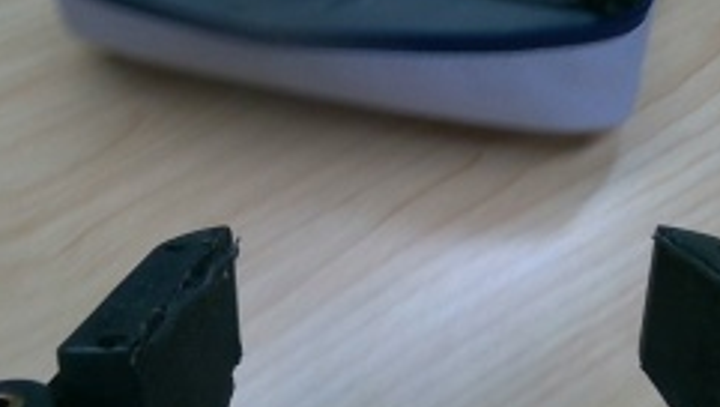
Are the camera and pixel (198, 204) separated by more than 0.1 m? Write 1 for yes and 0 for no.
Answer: 1
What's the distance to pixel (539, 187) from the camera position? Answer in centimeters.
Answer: 22.3 cm
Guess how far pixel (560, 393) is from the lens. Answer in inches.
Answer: 7.0 in
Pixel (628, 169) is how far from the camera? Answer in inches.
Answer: 8.9 in
